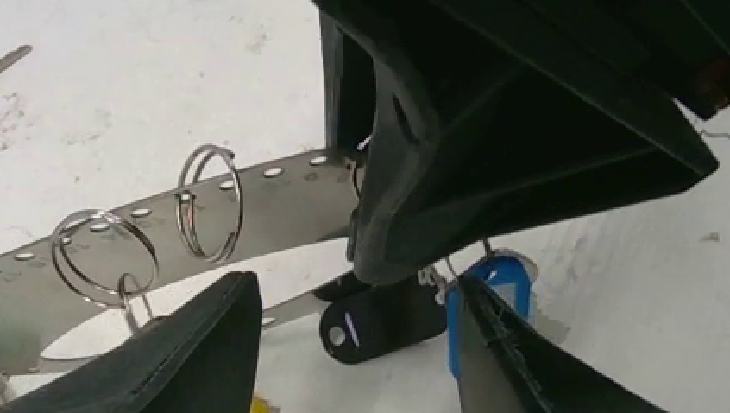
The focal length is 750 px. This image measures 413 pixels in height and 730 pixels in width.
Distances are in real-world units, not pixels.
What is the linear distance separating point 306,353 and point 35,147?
0.582 ft

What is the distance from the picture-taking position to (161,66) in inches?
14.10

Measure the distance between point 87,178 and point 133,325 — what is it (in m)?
0.09

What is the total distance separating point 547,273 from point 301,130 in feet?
0.40

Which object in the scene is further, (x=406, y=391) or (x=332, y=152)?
(x=406, y=391)

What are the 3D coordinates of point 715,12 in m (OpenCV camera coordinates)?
(0.041, -0.023, 0.087)

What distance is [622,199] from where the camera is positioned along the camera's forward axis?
5.75 inches

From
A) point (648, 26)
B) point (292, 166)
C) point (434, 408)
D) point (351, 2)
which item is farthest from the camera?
point (434, 408)

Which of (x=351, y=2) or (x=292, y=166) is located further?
(x=292, y=166)

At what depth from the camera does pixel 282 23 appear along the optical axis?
1.173ft

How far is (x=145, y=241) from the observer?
155mm

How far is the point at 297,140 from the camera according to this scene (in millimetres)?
312

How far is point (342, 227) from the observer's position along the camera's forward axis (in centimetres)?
16.2

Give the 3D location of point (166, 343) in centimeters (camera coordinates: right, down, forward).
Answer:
(-2.7, 1.9, 10.4)

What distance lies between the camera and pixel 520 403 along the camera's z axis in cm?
8.3

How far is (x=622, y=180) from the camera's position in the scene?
14.3 centimetres

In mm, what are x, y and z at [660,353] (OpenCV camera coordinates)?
(92, 45, 229)

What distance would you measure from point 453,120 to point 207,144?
0.23m

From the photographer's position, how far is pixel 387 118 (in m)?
0.12

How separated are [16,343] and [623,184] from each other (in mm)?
139

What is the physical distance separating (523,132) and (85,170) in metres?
0.25

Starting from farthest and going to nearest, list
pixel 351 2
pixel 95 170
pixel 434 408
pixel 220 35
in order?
pixel 220 35
pixel 95 170
pixel 434 408
pixel 351 2

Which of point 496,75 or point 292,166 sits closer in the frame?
point 496,75
